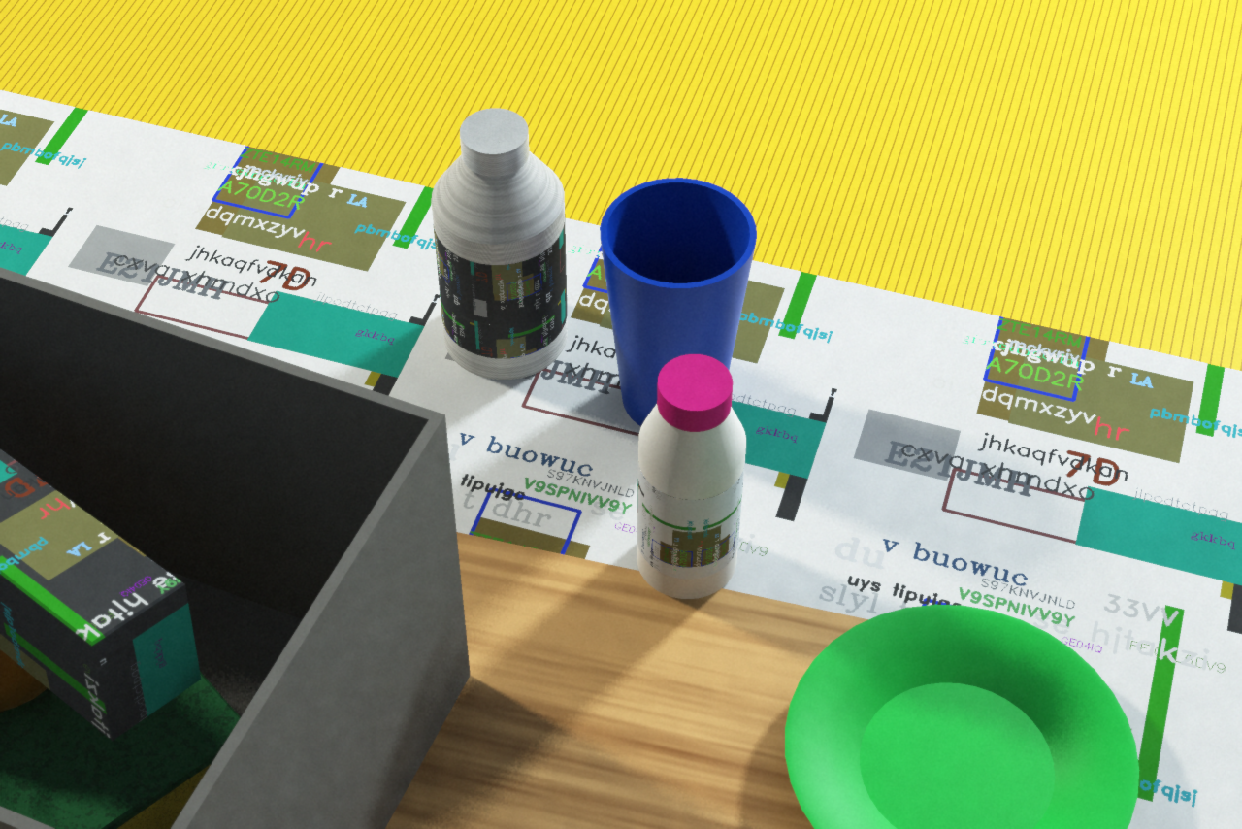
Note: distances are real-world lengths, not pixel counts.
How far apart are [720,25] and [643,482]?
1.32 meters

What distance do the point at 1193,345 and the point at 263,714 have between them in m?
1.31

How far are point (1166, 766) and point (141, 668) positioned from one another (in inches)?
16.37

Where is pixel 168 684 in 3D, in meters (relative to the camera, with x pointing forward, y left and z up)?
(0.708, 0.158, -0.094)

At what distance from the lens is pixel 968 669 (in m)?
0.85

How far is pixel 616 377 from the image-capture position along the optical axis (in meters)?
0.97

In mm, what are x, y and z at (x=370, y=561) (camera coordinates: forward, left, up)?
(701, 87, -51)

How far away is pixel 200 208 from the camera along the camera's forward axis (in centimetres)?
104.2

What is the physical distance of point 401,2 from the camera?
82.88 inches

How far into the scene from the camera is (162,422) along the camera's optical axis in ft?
2.63

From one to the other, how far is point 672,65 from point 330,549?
4.261 ft

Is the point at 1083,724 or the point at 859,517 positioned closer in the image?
the point at 1083,724

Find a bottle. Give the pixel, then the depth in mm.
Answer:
(501, 251), 901 mm

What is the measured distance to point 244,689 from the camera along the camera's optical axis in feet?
2.79

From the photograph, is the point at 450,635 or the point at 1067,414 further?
the point at 1067,414

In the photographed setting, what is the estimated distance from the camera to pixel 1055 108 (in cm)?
200.2

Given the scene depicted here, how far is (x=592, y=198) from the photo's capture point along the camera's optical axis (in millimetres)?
1917

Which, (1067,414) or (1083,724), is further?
(1067,414)
